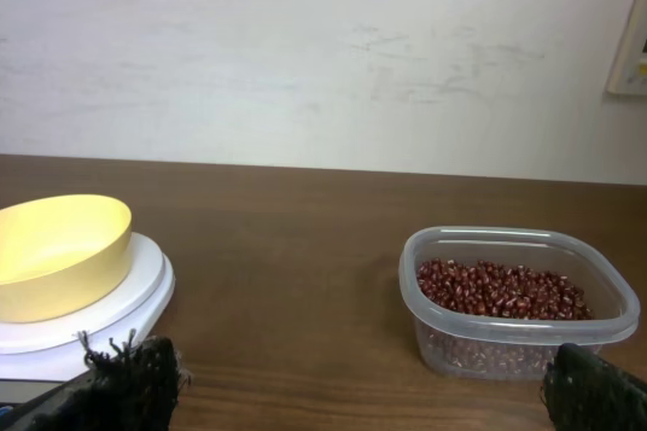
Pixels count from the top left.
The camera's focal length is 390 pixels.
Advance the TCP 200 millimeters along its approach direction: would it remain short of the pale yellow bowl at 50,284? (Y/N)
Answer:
N
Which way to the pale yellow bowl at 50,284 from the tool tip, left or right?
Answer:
left
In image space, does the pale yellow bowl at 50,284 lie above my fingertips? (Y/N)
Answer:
Y
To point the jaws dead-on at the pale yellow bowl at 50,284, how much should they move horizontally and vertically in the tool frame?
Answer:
207 millimeters to the left / 73 millimeters down
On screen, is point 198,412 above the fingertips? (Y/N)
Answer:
N
